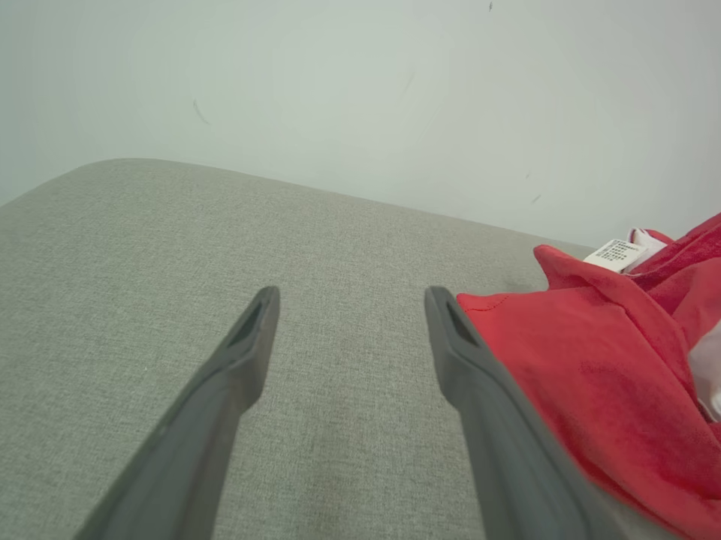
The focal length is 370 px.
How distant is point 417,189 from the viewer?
601mm

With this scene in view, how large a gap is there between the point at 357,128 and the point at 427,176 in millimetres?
136

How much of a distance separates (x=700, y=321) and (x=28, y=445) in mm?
344

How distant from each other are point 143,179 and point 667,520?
467mm

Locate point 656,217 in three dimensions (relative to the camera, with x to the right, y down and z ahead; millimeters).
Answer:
(501, -90, 623)

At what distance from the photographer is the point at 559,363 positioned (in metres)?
0.201

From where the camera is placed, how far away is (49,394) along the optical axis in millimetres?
170

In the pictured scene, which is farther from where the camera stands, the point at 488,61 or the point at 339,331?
the point at 488,61

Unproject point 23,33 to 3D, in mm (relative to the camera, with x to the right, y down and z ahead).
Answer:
(-483, -340, 470)

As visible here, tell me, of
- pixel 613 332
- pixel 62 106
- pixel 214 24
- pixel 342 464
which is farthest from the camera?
pixel 62 106

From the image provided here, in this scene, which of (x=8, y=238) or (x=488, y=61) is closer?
(x=8, y=238)

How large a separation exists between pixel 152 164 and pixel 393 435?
403 mm

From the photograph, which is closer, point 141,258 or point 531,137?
point 141,258

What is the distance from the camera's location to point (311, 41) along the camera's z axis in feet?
1.588

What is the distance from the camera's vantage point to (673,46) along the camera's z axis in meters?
0.482

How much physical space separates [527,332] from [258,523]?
17.2 centimetres

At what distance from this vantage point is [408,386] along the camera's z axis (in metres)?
0.214

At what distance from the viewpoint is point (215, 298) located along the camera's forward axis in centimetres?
23.6

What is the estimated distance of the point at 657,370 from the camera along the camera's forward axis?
0.183 metres

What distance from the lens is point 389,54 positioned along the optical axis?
492mm

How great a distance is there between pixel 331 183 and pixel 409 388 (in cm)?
44.3

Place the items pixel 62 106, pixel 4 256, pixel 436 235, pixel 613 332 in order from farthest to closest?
pixel 62 106 → pixel 436 235 → pixel 4 256 → pixel 613 332

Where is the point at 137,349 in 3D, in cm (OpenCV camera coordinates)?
(-12.3, 4.4, 19.7)
